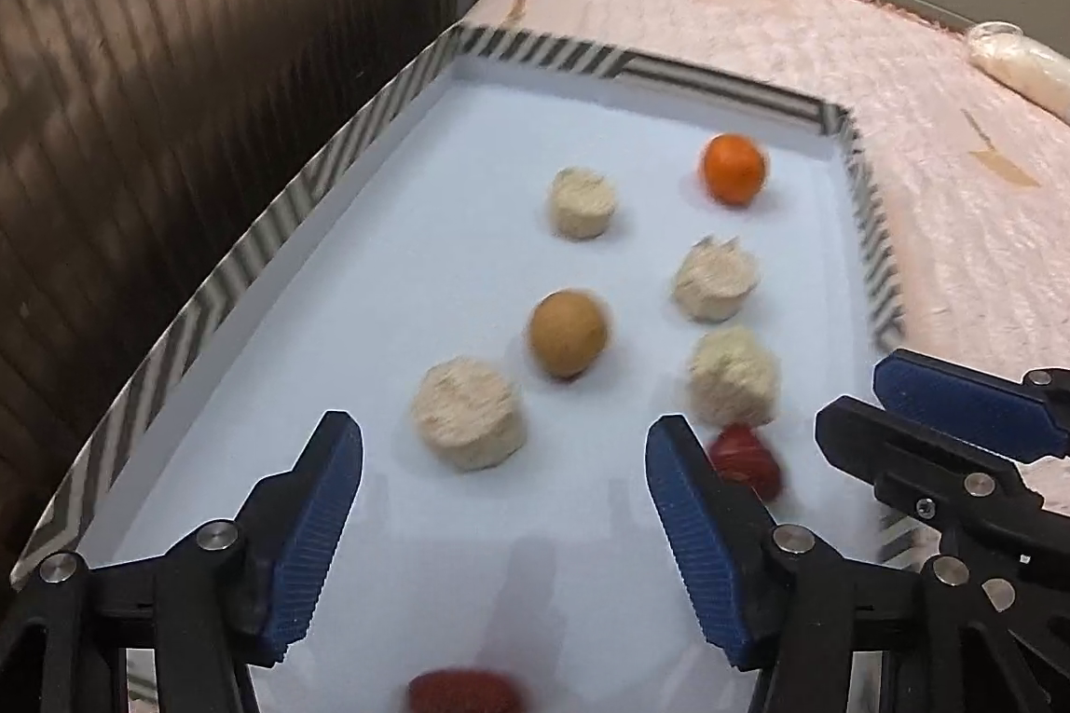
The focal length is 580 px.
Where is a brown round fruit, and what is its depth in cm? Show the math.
Position in the image: (568, 325)
Endpoints: (536, 362), (598, 301)
Apparent span = √((598 - 536)² + (362 - 301)²) = 87 px
Actual span ≈ 2.7 cm
Distance from the camera = focal length · actual span / apparent span = 580 · 2.7 / 87 = 18.0 cm
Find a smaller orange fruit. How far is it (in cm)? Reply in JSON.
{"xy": [733, 166], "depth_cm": 23.2}
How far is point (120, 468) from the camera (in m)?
0.140
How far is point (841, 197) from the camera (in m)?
0.245
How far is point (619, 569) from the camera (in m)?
0.145
